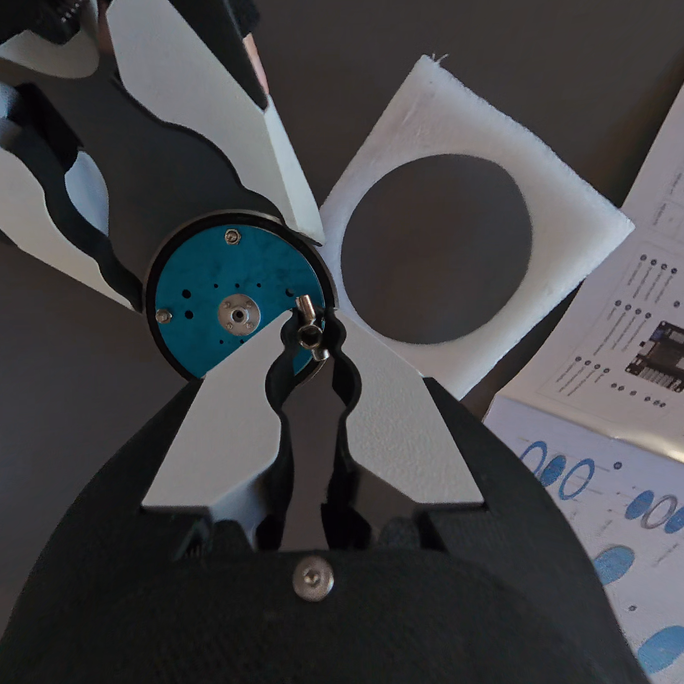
Comparing how far the spot at pixel (670, 403) and the spot at pixel (176, 311) are from the camera, the nearer is the spot at pixel (176, 311).
Comparing how far the spot at pixel (47, 58) and the spot at pixel (452, 139) are from the camera, the nearer is the spot at pixel (47, 58).
Comparing how far the spot at pixel (198, 416) and the spot at pixel (267, 303) are from the camera, the nearer is the spot at pixel (198, 416).
